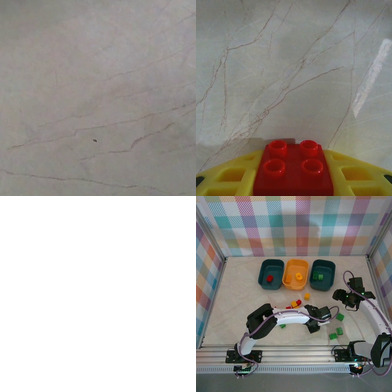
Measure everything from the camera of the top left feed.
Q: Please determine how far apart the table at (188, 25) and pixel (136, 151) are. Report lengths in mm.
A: 74 mm.
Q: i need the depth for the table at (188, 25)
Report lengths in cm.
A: 19.4 cm.
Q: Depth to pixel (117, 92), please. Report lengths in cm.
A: 21.1 cm.
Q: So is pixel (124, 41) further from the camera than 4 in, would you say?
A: Yes.
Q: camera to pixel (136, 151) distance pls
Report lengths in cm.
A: 21.0 cm.
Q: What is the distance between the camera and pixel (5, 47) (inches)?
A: 9.2 in.
